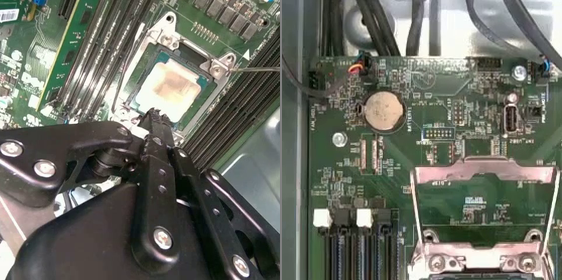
Of pixel (557,45) and pixel (543,254), the more distant from the viewpoint is pixel (557,45).
The range from the camera to pixel (456,35) is 0.233 m.
The estimated depth of pixel (338,55) from the camera is 0.237 m.
Taking depth into account, pixel (557,45) and pixel (456,35) are 0.058 m apart.
The camera sees pixel (330,268) at a depth of 0.209 m.
Measured from the camera, pixel (474,190) is 0.208 m away.
